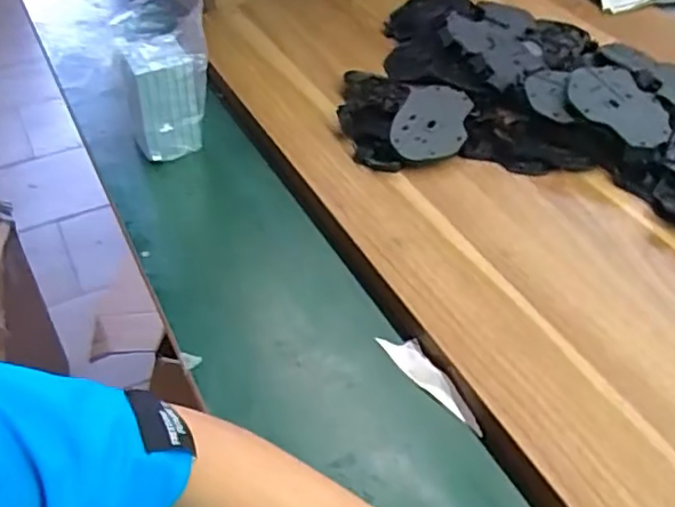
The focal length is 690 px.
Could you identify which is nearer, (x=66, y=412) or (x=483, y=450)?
(x=66, y=412)

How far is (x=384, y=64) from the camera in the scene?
85.9 cm

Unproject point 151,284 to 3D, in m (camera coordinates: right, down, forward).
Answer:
(-0.169, 0.029, 0.619)

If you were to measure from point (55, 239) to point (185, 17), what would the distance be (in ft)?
3.730

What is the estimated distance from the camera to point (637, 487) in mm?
477

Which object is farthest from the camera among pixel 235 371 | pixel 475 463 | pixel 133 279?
pixel 133 279

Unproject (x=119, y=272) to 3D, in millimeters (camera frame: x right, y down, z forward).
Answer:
(-482, 42, 1497)

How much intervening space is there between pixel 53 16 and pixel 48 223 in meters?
0.823

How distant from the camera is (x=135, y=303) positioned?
1.339 meters

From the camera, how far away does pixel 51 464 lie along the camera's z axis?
30.3 centimetres

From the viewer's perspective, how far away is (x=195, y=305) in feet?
1.963

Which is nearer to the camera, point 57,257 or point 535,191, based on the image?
point 535,191

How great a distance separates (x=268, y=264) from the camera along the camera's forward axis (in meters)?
0.630

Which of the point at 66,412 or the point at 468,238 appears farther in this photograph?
the point at 468,238

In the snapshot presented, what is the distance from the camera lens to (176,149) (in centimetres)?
73.8

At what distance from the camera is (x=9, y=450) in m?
0.290

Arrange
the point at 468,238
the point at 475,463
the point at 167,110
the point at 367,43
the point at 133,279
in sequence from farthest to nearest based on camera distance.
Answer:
1. the point at 133,279
2. the point at 367,43
3. the point at 167,110
4. the point at 468,238
5. the point at 475,463

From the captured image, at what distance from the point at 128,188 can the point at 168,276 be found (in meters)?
0.147

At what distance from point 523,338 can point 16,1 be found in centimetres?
218.9

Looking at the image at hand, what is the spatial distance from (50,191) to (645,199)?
1.519m

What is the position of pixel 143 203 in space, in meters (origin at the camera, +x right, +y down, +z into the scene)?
(-0.201, -0.052, 0.705)

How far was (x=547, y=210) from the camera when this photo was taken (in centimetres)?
66.7

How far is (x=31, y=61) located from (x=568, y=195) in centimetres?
189.2
